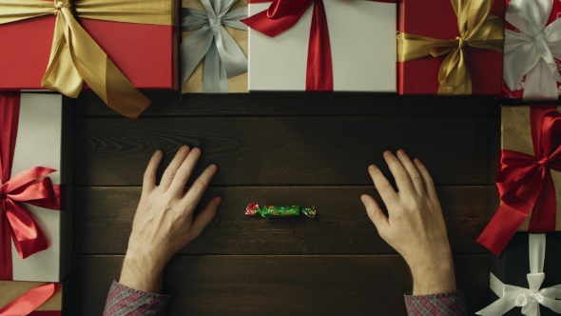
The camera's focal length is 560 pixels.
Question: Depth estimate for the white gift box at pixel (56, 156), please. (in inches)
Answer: ~29.5 inches

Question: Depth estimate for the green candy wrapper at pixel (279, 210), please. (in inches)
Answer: ~30.5 inches

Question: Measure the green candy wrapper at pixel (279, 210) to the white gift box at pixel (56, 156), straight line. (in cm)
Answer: ~30.8 centimeters

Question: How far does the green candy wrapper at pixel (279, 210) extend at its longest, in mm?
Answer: ~96 millimeters

